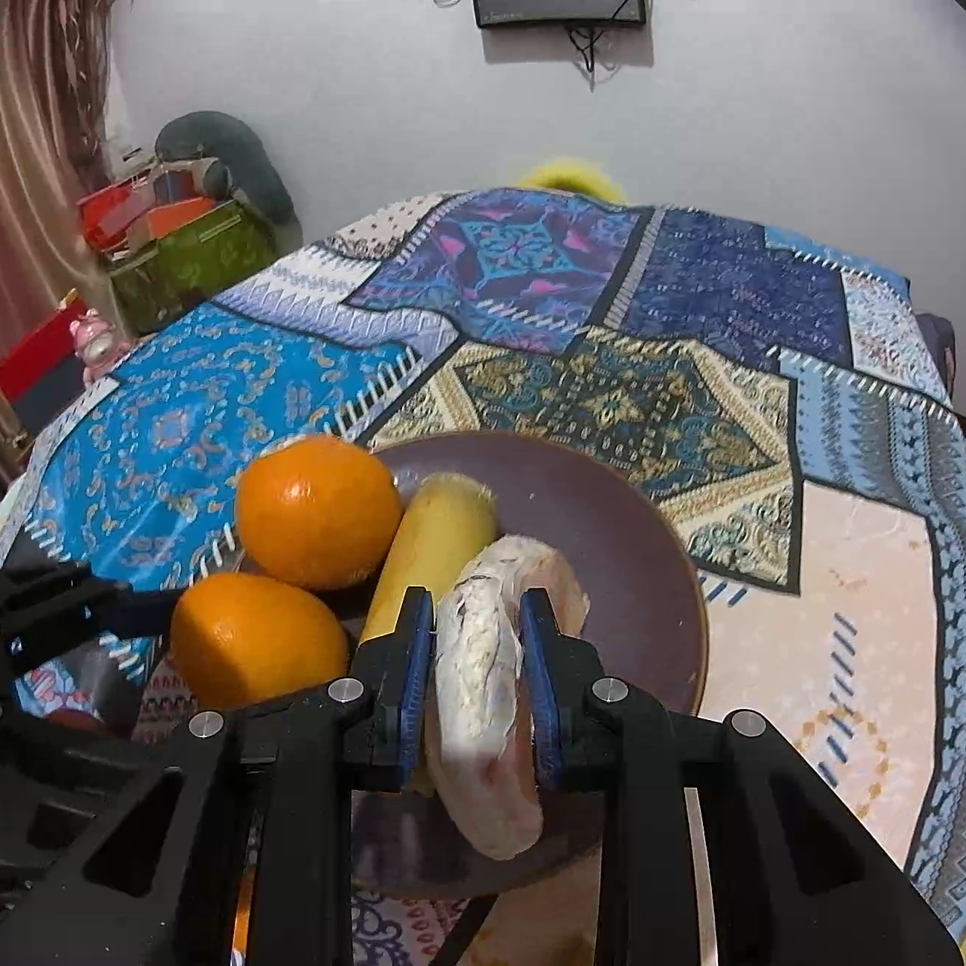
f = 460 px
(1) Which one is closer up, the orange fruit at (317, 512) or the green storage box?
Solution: orange fruit
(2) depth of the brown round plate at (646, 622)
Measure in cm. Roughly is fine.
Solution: 15
